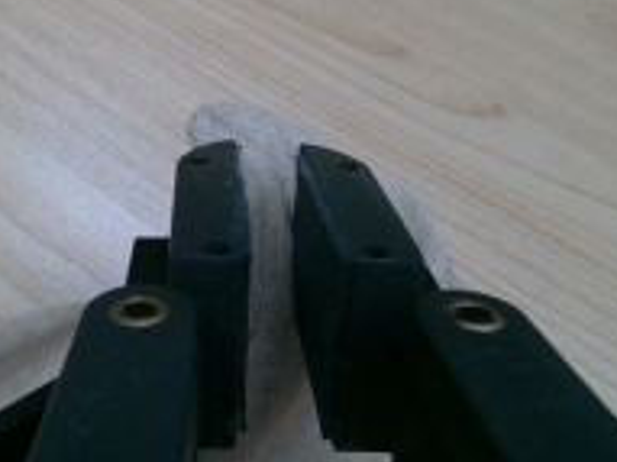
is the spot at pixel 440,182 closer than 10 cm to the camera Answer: No
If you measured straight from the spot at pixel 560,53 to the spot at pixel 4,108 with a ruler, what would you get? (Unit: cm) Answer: 16.8 cm
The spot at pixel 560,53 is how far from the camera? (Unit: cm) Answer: 22.9 cm
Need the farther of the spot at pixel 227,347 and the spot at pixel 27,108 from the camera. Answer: The spot at pixel 27,108
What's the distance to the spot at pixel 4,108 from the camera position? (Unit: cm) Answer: 17.0 cm
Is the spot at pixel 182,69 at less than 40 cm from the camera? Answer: Yes
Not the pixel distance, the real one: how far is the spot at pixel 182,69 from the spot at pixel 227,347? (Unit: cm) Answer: 13.1 cm
